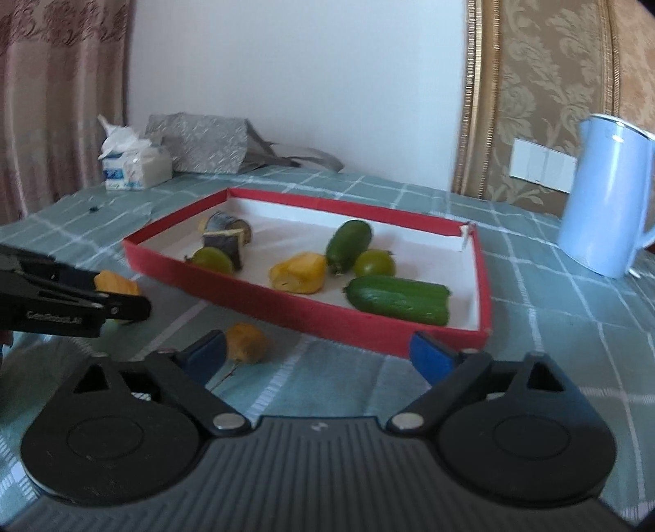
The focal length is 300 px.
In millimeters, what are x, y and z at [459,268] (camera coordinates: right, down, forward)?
(144, 9, 288)

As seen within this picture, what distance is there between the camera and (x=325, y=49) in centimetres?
68.1

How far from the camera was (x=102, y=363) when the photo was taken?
0.231ft

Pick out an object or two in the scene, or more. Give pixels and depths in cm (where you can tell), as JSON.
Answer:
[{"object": "brown fruit", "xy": [247, 343], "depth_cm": 16.9}, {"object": "starfruit", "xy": [117, 287]}]

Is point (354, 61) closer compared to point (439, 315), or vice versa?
point (439, 315)

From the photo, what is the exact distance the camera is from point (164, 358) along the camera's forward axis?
81mm

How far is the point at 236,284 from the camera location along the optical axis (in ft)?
0.673

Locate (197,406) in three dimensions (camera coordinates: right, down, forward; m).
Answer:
(-0.027, 0.034, 0.060)

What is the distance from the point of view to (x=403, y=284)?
21.0cm

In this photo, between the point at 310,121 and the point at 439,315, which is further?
the point at 310,121

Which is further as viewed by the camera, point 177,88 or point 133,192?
point 177,88

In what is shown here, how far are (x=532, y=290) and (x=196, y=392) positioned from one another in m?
0.327

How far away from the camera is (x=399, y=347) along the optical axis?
0.181m

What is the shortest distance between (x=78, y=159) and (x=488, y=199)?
1.366 m

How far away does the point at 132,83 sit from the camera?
3.092 ft

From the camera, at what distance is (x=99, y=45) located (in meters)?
0.732

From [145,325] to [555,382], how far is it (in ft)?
0.795

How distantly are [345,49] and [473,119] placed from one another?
1.251 ft
